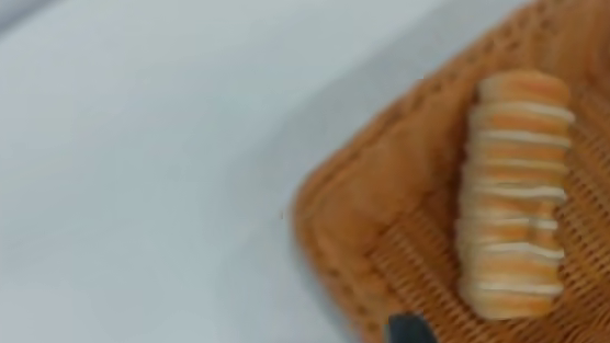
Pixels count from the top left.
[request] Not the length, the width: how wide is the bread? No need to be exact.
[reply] My estimate is 60mm.
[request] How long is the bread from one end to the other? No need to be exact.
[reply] About 146mm, I think.
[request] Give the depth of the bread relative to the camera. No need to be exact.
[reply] Estimated at 393mm.
